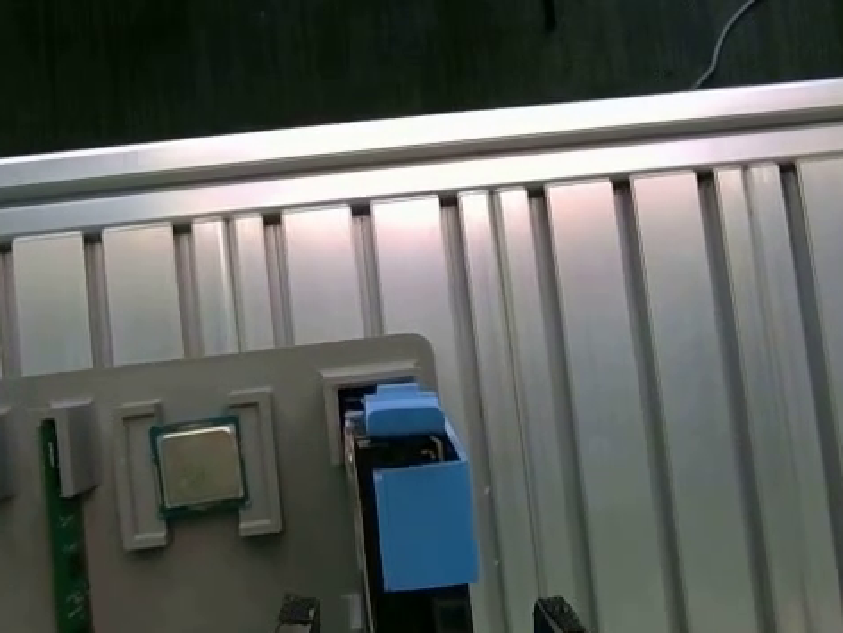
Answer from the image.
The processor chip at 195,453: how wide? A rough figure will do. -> 3 centimeters
